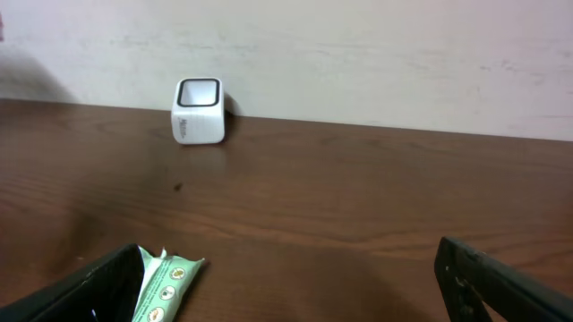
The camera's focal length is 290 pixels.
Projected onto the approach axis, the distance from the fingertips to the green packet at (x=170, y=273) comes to 11.4 centimetres.
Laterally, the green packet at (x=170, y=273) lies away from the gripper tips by 9.9 centimetres left.
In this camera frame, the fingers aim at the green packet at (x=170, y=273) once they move down.
